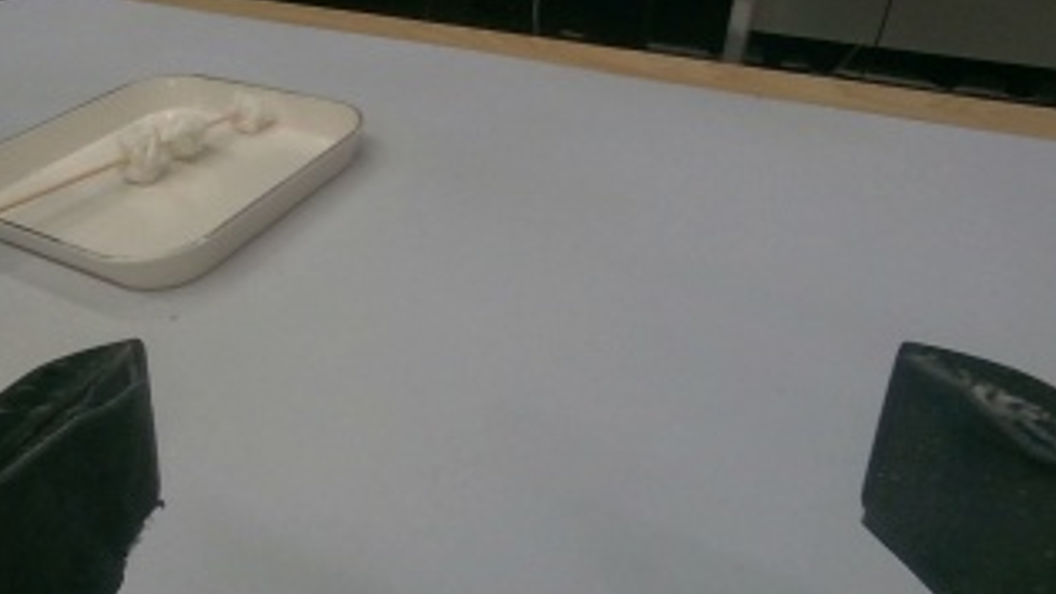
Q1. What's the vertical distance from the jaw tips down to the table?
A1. I'd estimate 8.3 cm.

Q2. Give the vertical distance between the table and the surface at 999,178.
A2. It's 0.0 cm up.

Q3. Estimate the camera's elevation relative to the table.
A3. The camera is at 16.0 cm.

